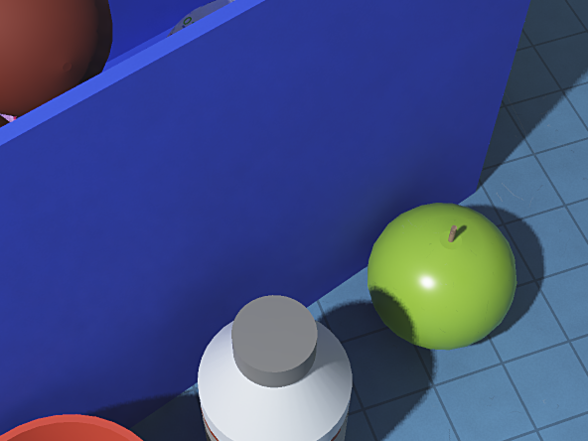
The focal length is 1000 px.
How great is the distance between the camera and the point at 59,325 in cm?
35.3

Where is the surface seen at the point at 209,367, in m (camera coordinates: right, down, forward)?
(-0.032, 0.055, 0.373)

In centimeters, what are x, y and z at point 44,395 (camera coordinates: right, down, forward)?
(-9.7, 6.8, 38.2)

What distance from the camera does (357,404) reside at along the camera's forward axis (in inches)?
18.27

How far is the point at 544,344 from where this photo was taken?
48.3 cm

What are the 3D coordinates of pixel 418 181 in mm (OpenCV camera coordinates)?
(59, -18, 472)

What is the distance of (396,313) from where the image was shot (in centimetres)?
44.6

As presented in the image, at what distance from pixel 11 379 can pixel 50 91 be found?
0.344 ft

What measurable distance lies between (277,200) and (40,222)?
11.5 cm

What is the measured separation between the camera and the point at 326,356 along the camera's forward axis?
36.7 cm

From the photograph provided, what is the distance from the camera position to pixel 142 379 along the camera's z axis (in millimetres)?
429

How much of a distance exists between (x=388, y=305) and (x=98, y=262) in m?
0.154

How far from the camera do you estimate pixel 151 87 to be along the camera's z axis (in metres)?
0.294

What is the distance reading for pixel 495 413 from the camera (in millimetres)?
463

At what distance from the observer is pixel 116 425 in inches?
14.56
